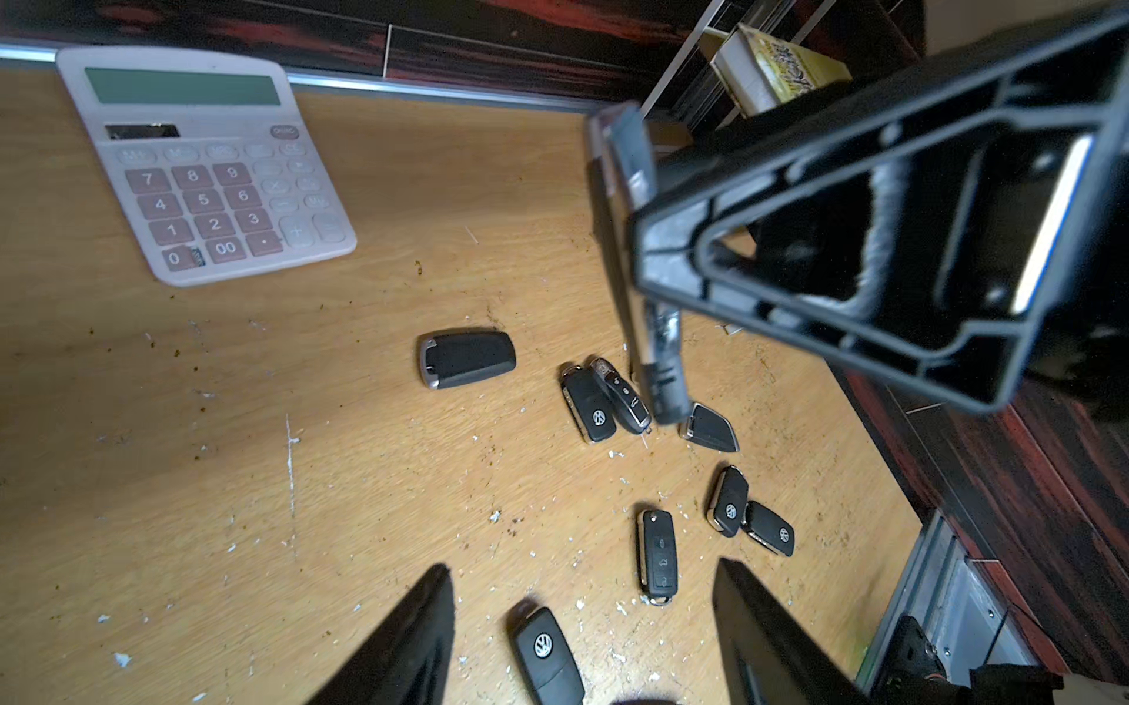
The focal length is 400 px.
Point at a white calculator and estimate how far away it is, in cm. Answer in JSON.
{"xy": [217, 174], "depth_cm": 27.3}
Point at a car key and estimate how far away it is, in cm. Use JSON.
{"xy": [656, 524], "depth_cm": 34.6}
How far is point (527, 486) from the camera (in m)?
0.320
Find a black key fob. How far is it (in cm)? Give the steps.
Location: (547, 662)
Opposite edges: (522, 672), (570, 652)
Apparent size = sqrt((570 - 522)^2 + (672 - 652)^2) = 52 px
Physical size ≈ 3.4 cm
Depth = focal length * physical size / apparent size = 400 * 3.4 / 52 = 26.2 cm
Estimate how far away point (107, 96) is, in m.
0.252
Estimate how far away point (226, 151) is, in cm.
28.0
